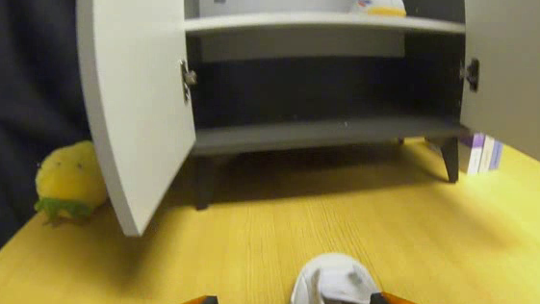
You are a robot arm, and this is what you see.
Along the camera's viewing axis, the surface at <50, 263> is 35.1 cm out.
Measured from the camera, the closer of the wooden floor at <252, 240> and the surface at <343, 260> is the surface at <343, 260>.
The distance from the yellow plush toy at <69, 183> to the surface at <380, 252> is 50.5 cm.
The distance from the camera to the yellow plush toy at <69, 183> is 44.8 cm.
In the real scene, the surface at <343, 260> and the wooden floor at <252, 240> are separated by 13.5 cm, point to point.
